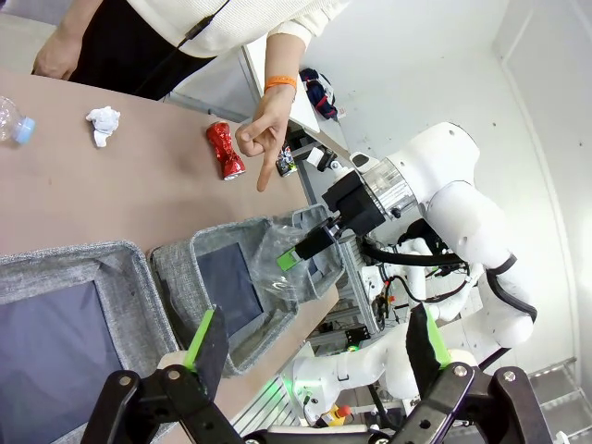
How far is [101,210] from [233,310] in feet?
1.007

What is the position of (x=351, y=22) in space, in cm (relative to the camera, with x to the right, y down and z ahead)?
(36.7, -141.6, 202.2)

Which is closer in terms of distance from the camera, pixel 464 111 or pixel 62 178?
pixel 62 178

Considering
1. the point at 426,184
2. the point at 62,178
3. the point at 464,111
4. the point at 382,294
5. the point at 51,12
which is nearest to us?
the point at 62,178

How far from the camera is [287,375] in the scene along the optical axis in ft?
3.089

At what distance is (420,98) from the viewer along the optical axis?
315.8 centimetres

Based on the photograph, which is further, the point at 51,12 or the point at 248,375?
the point at 51,12

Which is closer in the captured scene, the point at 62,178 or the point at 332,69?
the point at 62,178

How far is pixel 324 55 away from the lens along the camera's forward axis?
2.423 m

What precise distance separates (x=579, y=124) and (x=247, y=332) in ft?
8.876

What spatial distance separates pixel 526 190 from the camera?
2892mm

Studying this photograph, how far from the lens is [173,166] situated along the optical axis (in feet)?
1.919

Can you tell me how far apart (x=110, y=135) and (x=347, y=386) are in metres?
0.873

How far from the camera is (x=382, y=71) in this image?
9.744 ft

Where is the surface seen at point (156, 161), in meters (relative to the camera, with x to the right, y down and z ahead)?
(-0.248, -0.114, 0.548)

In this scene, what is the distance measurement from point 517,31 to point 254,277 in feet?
9.786

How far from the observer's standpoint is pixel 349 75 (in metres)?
2.883

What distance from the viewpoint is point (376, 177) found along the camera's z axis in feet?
1.542

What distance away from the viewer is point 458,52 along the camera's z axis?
2.814 m

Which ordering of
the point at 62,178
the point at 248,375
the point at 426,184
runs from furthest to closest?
the point at 248,375 > the point at 426,184 > the point at 62,178

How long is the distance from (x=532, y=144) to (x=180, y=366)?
3.744 metres

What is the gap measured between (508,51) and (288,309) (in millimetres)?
3240

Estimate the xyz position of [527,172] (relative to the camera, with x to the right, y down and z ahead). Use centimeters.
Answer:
(235.6, -55.6, 286.3)
